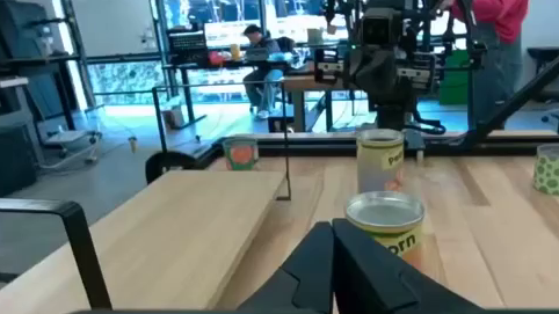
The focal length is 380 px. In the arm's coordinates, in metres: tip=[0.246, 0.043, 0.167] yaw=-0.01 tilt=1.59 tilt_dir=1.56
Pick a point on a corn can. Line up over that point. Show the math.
Corn can: at (386, 224)
Going straight down, the gripper lands: below the image
Gap right in the image ~ 0.060 m
Gap up in the image ~ 0.181 m
Image right, in the arm's axes = (cos(yaw), sin(yaw)) = (cos(-0.01), sin(-0.01)) = (1.000, -0.010)
Image up, in the arm's axes = (-sin(yaw), cos(yaw)) = (0.010, 1.000)
Move = gap right * image right + gap up * image up = 0.060 * (1.000, -0.010) + 0.181 * (0.010, 1.000) = (0.062, 0.180) m
Goal = tip + move = (0.246, 0.043) + (0.062, 0.180) = (0.308, 0.223) m
Distance to move = sqrt(0.062**2 + 0.180**2) = 0.190 m
Lined up before moving (within 0.02 m)? 0.190 >= 0.02, so no
